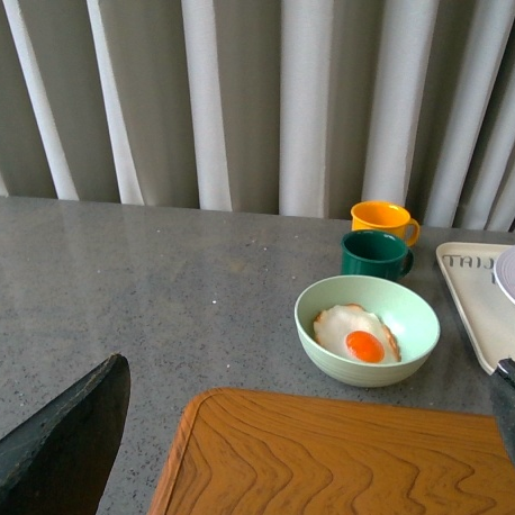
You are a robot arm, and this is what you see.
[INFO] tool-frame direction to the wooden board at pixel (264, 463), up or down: down
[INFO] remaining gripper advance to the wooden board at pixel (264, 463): 13.5 cm
